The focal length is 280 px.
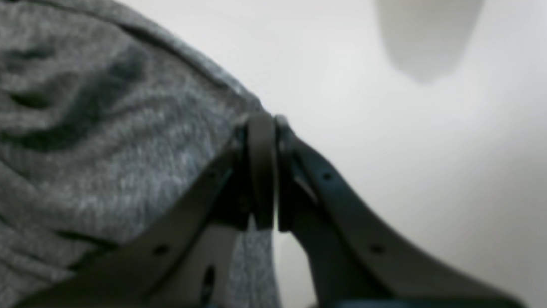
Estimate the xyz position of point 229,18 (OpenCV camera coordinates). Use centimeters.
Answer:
(-3.2, -10.1, 20.4)

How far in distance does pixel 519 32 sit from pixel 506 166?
12.5 cm

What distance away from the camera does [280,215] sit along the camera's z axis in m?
0.101

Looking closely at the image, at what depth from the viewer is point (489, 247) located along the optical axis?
0.615 ft

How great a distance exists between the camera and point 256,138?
0.097 metres

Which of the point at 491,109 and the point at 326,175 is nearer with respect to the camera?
the point at 326,175

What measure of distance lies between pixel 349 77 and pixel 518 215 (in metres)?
0.156

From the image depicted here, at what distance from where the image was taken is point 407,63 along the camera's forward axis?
0.214 meters

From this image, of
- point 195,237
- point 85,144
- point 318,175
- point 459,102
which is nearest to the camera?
point 195,237

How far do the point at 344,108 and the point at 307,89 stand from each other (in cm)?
3.0

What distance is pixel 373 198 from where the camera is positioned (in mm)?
186

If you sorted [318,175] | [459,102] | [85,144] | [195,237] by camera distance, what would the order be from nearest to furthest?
[195,237] < [318,175] < [85,144] < [459,102]

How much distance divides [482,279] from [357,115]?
5.37 inches

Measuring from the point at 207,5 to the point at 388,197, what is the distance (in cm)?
19.0

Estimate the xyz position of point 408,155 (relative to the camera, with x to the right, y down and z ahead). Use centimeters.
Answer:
(9.6, 0.1, 19.6)

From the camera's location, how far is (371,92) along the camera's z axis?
0.670 feet

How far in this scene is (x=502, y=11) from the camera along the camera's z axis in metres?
0.239

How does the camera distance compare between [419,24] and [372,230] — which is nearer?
[372,230]

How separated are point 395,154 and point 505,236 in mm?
95

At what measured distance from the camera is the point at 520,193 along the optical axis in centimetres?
20.0

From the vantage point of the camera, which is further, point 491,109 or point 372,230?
point 491,109

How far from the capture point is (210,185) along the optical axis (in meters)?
0.079

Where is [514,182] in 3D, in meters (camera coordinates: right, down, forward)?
(0.177, 0.021, 0.201)
